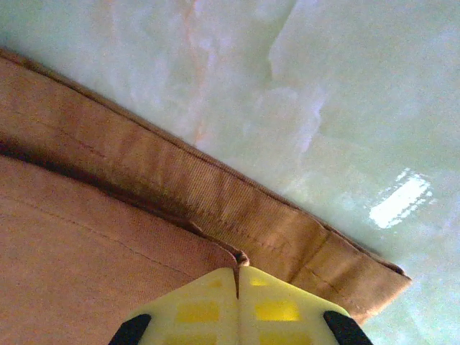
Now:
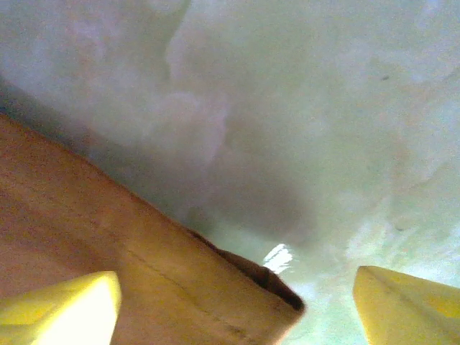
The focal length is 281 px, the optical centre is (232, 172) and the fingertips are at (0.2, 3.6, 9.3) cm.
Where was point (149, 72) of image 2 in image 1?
[253, 72]
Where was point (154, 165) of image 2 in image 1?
[255, 156]
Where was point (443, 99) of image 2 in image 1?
out of view
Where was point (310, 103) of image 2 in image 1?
[401, 88]
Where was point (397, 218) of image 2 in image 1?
out of view
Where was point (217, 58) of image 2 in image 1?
[314, 55]
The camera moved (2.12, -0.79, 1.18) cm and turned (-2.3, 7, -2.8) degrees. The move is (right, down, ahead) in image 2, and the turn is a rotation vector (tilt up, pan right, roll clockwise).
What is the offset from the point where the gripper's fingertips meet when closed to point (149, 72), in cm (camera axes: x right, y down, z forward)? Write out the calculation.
Match in image 1: (253, 72)
Lens distortion: small
Corrected for the turn = (253, 72) rotated by (2.3, -7, 2.8) degrees = (224, 60)
Disparity in x = 224 - 149 = 75 px
Pixels from centre = 224 - 232 = -8 px
Depth = (focal length * move right - pixels from centre * move ahead) / disparity = (281 * 2.12 - (-8) * 1.18) / 75 = (595.72 - (-9.44)) / 75 = 605.16 / 75 = 8.1 cm
Right of the camera = (x - centre x) * depth / focal length = (149 - 232) * 8.1 / 281 = -2.4 cm
Down from the camera = (y - centre y) * depth / focal length = (72 - 172) * 8.1 / 281 = -2.9 cm
From the fingertips = (right, down, depth) - fingertips = (-2.4, -2.9, 8.1) - (0.2, 3.6, 9.3) = (-2.6, -6.5, -1.2) cm
Is that point where the fingertips would close? no
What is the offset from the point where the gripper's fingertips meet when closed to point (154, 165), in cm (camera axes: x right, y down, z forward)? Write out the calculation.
Match in image 1: (255, 156)
Lens distortion: small
Corrected for the turn = (255, 156) rotated by (2.3, -7, 2.8) degrees = (222, 145)
Disparity in x = 222 - 154 = 68 px
Pixels from centre = 222 - 232 = -10 px
Depth = (focal length * move right - pixels from centre * move ahead) / disparity = (281 * 2.12 - (-10) * 1.18) / 68 = (595.72 - (-11.8)) / 68 = 607.52 / 68 = 8.9 cm
Right of the camera = (x - centre x) * depth / focal length = (154 - 232) * 8.9 / 281 = -2.5 cm
Down from the camera = (y - centre y) * depth / focal length = (165 - 172) * 8.9 / 281 = -0.2 cm
From the fingertips = (right, down, depth) - fingertips = (-2.5, -0.2, 8.9) - (0.2, 3.6, 9.3) = (-2.7, -3.8, -0.4) cm
Is that point where the fingertips would close? no
